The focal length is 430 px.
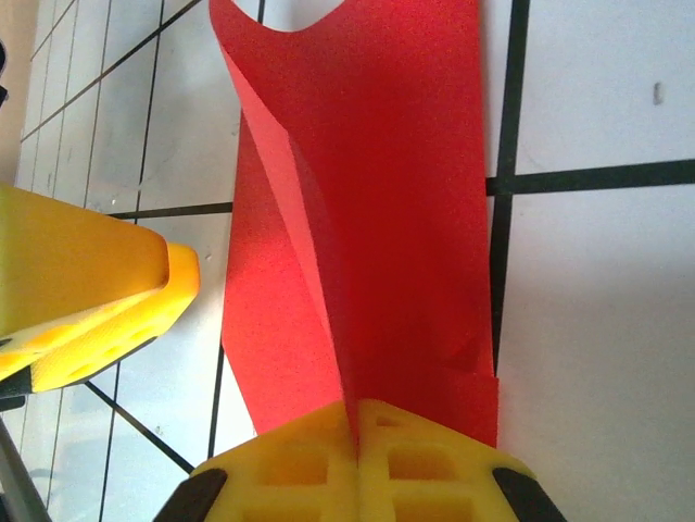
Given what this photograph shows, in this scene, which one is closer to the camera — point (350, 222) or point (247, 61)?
point (350, 222)

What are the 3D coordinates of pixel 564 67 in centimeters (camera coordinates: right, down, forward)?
(4.1, -3.7, 8.0)

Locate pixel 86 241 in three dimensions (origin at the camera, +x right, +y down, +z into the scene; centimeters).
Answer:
(-6.0, -0.5, 9.9)

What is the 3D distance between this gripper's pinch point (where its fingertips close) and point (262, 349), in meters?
0.051

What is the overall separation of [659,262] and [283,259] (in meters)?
0.094

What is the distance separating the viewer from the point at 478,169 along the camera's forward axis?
89 mm

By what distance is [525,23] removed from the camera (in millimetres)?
87

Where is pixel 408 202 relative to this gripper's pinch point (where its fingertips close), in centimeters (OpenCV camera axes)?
(1.2, -4.9, 0.5)

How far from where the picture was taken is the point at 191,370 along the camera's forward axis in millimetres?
169

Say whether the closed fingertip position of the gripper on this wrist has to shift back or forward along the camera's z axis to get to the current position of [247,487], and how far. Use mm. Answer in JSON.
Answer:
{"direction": "back", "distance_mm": 33}

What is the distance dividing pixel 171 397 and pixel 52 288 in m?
0.101

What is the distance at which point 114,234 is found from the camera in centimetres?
10.4

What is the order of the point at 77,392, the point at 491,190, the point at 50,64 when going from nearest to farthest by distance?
the point at 491,190, the point at 77,392, the point at 50,64

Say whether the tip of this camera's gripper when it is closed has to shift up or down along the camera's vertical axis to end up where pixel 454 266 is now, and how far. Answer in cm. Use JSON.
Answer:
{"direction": "up", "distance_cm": 3.4}

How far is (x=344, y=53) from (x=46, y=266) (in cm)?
8.9

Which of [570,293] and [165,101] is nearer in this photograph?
[570,293]

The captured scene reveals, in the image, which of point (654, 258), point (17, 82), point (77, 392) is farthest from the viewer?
point (17, 82)

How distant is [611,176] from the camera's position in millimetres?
73

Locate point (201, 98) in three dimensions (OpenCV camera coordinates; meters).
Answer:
(-0.063, -0.072, 0.185)

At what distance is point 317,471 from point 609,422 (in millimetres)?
49

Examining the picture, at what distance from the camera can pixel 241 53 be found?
0.456 feet

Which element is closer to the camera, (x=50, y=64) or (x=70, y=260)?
(x=70, y=260)

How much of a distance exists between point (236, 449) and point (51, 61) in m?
0.515

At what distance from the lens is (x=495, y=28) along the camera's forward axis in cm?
9.1

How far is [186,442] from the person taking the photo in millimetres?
167

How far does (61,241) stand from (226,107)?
9.5 cm

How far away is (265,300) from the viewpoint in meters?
0.136
